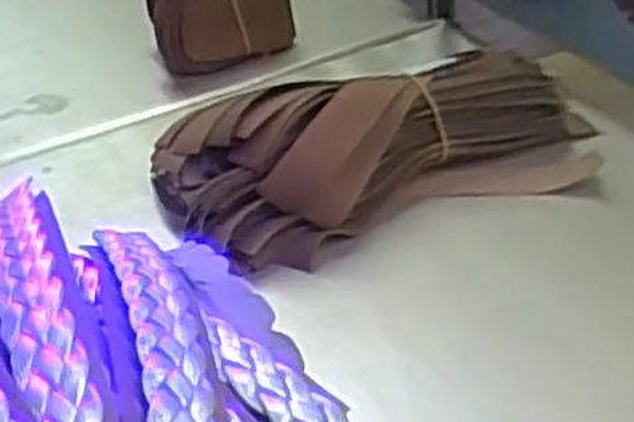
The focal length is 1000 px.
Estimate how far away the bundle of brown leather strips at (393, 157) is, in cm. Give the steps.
Edges: (164, 213), (571, 108)
True size ~ 17.6 cm
Apparent size = sqrt((571 - 164)**2 + (213 - 108)**2) = 420 px
Distance from the camera = focal length * true size / apparent size = 1000 * 17.6 / 420 = 41.9 cm
